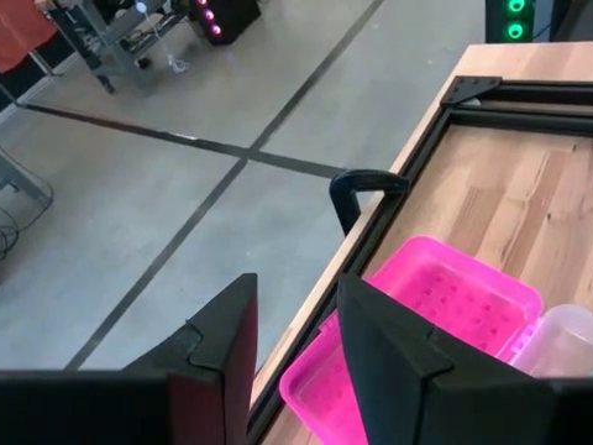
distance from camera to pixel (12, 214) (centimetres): 262.0
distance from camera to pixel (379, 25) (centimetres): 266.2
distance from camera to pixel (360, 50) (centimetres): 254.9
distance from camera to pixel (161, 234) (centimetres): 204.2
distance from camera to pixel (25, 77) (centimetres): 424.5
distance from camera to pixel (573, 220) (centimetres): 41.7
